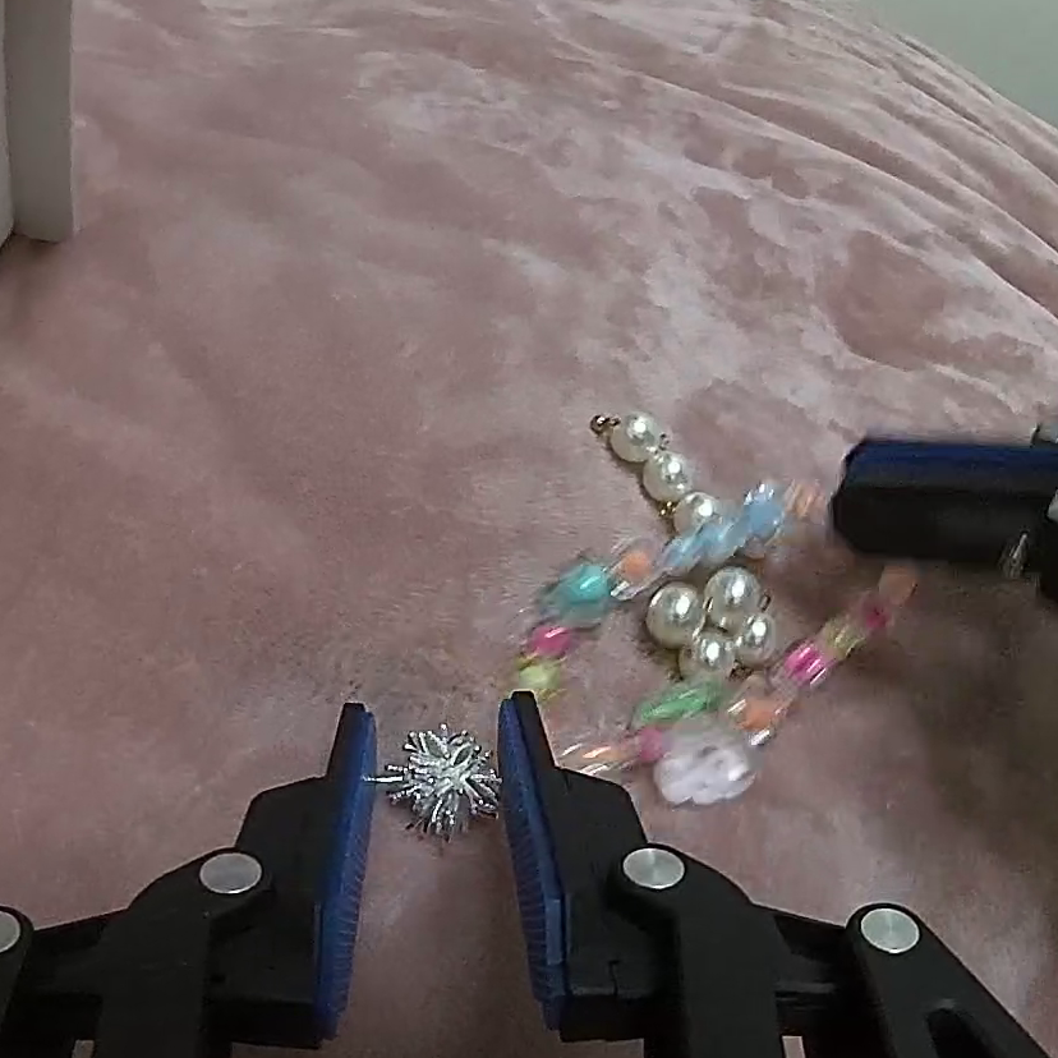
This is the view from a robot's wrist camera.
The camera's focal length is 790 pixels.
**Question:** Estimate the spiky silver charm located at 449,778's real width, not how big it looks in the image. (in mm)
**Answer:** ~16 mm.

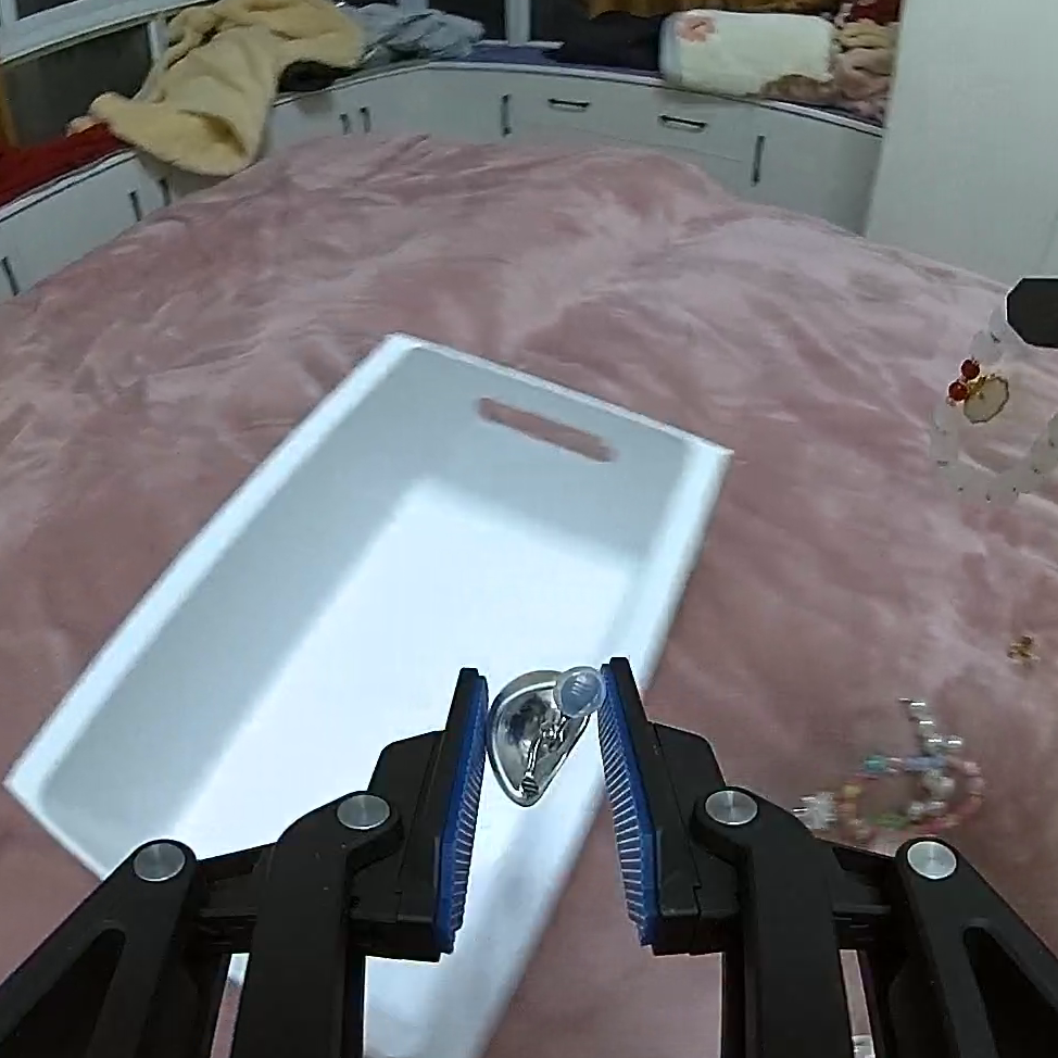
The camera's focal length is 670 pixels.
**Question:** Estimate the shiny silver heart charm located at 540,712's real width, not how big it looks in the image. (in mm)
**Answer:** ~18 mm.

